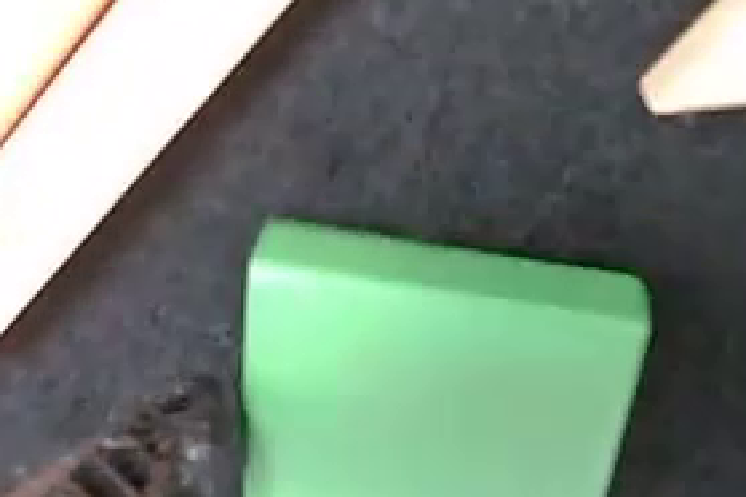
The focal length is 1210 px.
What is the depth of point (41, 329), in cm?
12.5
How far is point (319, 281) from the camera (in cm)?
10.9
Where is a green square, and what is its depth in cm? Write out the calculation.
Position in the image: (434, 394)
Opposite edges: (245, 383), (617, 441)
Size in pixels = √((617 − 245)² + (441 − 383)²) = 376 px
Real size ≈ 3.6 cm
Distance from the camera = focal length × real size / size in pixels = 1210 × 3.6 / 376 = 11.6 cm
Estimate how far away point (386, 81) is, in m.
0.11
